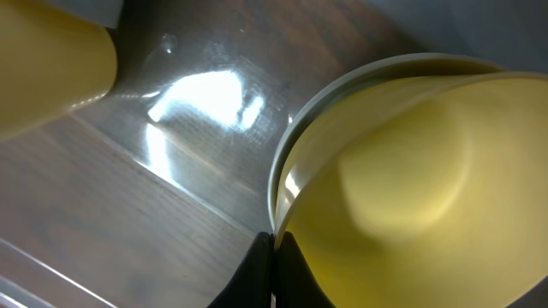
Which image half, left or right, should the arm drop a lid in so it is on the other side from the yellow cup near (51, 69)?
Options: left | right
right
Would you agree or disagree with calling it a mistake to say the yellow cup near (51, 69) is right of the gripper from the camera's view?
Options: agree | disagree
agree
